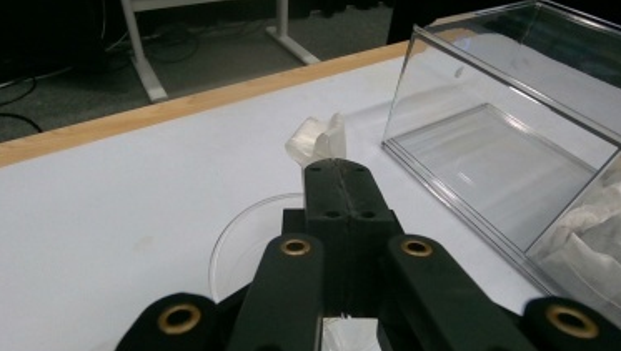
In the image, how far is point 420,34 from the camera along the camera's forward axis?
0.253m

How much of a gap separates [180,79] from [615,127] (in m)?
1.578

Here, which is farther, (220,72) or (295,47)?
(295,47)

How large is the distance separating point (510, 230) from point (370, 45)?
1.923 meters

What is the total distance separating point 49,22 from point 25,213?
1300mm

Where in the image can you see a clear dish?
(257, 227)

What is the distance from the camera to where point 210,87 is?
1.554 meters

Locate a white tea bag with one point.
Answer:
[320, 138]

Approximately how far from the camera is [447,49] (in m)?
0.238

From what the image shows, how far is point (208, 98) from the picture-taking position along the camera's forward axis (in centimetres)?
39.9

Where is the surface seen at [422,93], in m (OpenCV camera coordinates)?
(0.083, -0.061, 0.270)

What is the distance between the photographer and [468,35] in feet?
0.970

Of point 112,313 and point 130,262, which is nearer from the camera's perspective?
point 112,313

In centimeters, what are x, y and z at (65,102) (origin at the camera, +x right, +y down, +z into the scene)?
(-98.0, -29.4, 140.0)

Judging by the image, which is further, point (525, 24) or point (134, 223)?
point (525, 24)

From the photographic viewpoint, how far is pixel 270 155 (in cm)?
31.3

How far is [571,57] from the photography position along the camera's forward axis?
1.026 ft

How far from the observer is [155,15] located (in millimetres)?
1850

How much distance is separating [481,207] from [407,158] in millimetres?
73
